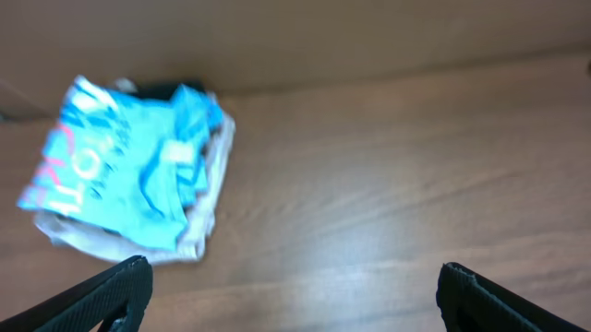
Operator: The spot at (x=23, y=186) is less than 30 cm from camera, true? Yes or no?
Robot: No
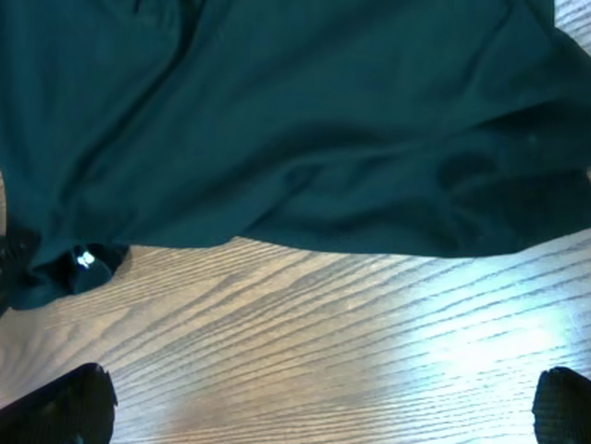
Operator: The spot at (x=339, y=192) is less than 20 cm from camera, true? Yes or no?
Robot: No
